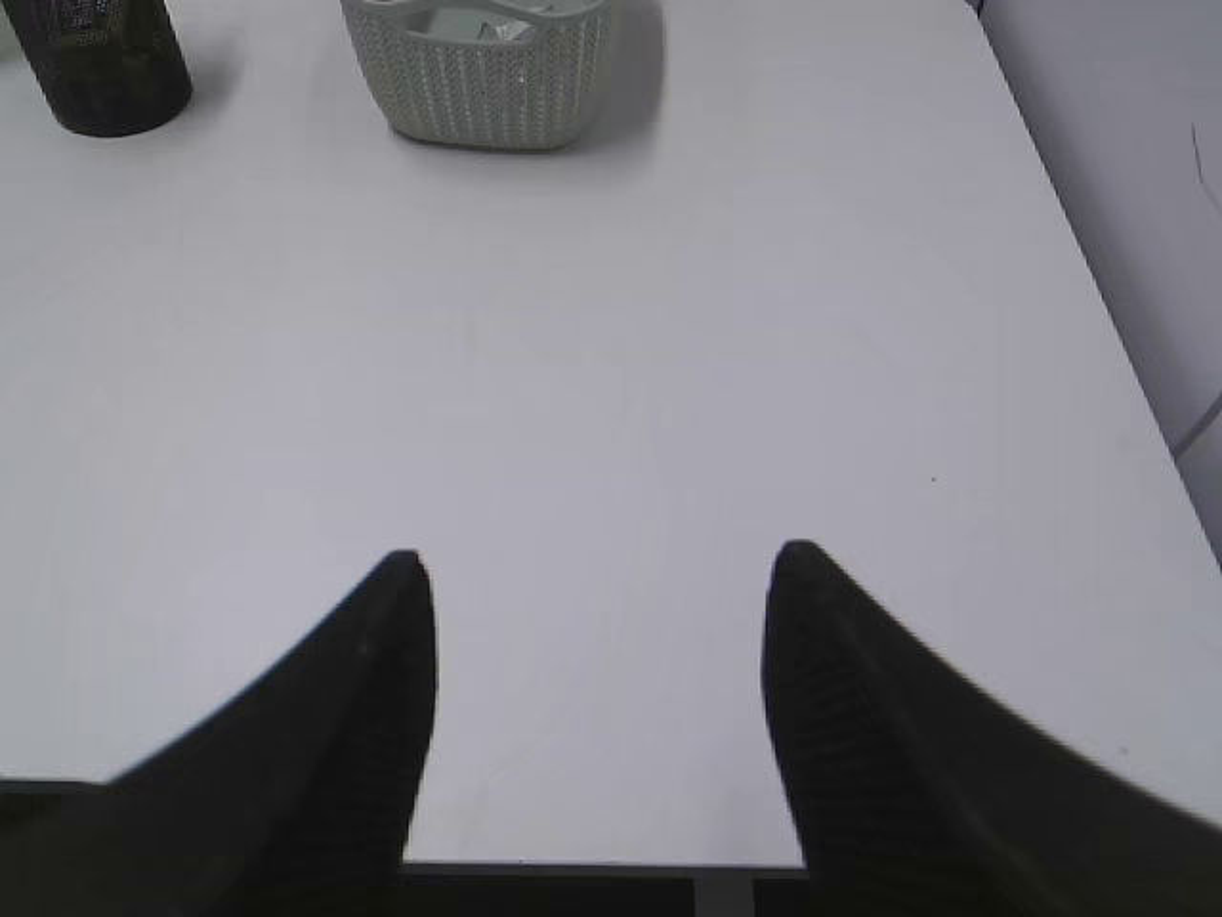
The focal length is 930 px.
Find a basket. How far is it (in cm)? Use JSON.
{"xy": [501, 86], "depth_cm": 49.1}
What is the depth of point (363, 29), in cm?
48.1
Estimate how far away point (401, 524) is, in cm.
37.4
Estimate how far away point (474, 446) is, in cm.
40.0
